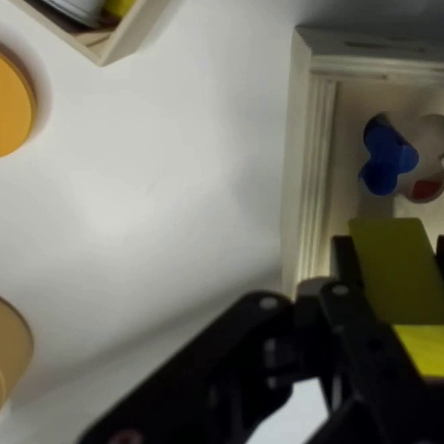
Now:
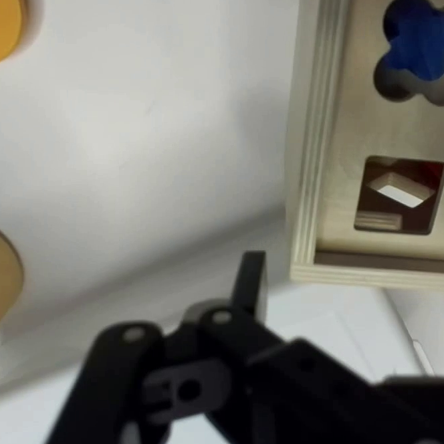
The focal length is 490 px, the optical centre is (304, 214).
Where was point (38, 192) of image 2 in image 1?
[46, 266]
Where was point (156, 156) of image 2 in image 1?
[158, 228]
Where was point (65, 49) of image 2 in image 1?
[71, 136]
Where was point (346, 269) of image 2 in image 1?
hidden
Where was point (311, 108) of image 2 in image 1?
[303, 212]
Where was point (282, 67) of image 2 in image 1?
[275, 143]
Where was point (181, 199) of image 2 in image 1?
[183, 266]
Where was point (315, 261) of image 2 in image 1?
hidden
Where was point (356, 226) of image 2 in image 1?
hidden
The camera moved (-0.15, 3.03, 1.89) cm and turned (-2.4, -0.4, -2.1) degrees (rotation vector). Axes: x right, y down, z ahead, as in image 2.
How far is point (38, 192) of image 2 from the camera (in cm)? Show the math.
In image 1: (46, 266)
Lens distortion: small
Without the rotation = (46, 266) rotated by (2.4, 0.4, 2.1) degrees = (50, 236)
Disparity in y = 236 - 192 = 44 px
Pixels from centre = 236 - 214 = 22 px
Depth = (focal length * move down - pixels from centre * move ahead) / disparity = (490 * 3.03 - 22 * 1.89) / 44 = (1484.7 - 41.58) / 44 = 1443.12 / 44 = 32.8 cm
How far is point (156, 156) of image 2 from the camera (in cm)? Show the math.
In image 1: (158, 228)
Lens distortion: small
Without the rotation = (158, 228) rotated by (2.4, 0.4, 2.1) degrees = (162, 202)
Disparity in y = 202 - 156 = 46 px
Pixels from centre = 202 - 214 = -12 px
Depth = (focal length * move down - pixels from centre * move ahead) / disparity = (490 * 3.03 - (-12) * 1.89) / 46 = (1484.7 - (-22.68)) / 46 = 1507.38 / 46 = 32.8 cm
